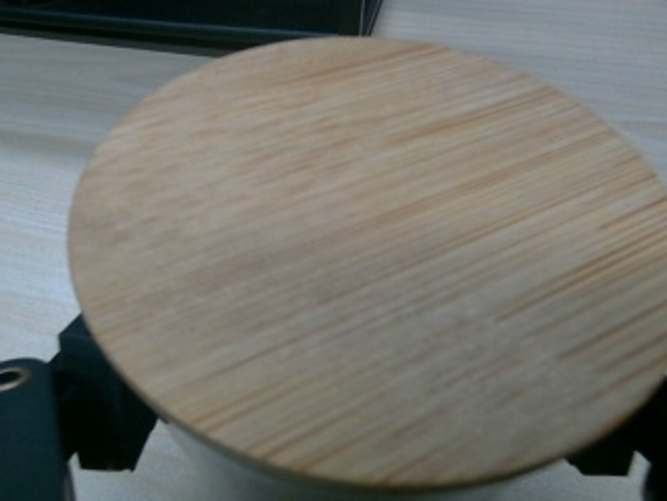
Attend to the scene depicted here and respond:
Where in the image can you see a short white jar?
(344, 481)

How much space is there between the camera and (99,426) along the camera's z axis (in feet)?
0.246

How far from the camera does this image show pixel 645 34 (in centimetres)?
27.5

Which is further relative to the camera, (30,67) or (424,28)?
(424,28)

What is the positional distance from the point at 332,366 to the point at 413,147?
0.041 m

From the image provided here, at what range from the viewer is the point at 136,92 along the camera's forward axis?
0.724 feet

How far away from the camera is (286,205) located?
0.067 meters

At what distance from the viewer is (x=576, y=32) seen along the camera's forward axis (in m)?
0.276

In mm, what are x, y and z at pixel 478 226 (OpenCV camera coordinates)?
(21, -3, 67)

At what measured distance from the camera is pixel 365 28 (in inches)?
9.67

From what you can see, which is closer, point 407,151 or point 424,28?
point 407,151

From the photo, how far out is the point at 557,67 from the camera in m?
0.247

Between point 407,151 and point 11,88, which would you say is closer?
point 407,151

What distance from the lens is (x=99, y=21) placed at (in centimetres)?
24.7

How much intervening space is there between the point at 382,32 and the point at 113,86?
0.510ft

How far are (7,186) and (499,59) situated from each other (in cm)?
24.7

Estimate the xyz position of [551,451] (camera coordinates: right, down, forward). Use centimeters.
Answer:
(2.3, 2.1, 5.0)

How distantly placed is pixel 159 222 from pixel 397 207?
3.5 centimetres
